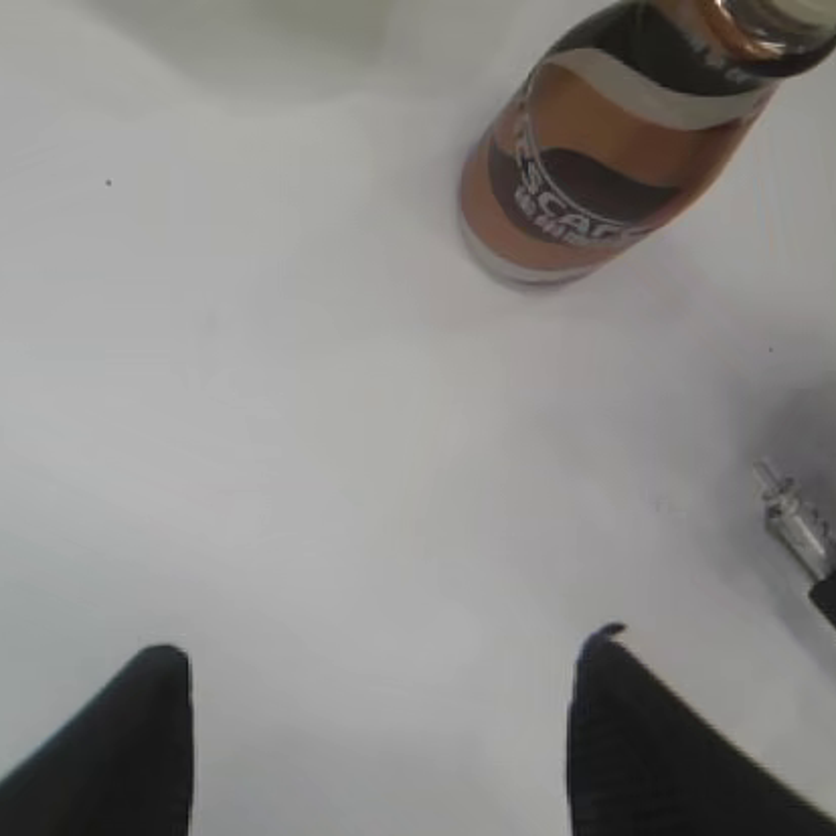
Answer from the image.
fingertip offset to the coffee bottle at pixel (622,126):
0.06 m to the right, 0.06 m up, 0.16 m forward
